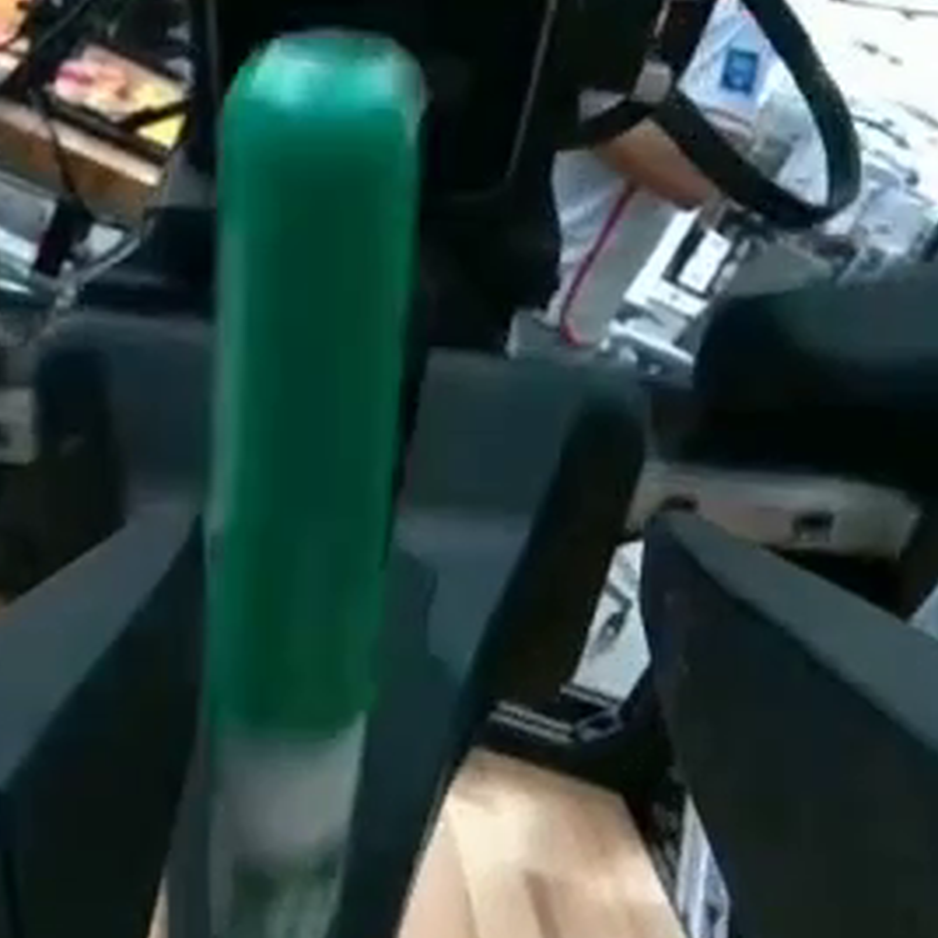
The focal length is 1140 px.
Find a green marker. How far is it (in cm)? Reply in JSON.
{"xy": [323, 99], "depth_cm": 5.7}
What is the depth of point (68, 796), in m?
0.066
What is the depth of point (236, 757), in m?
0.081
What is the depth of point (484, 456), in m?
0.138
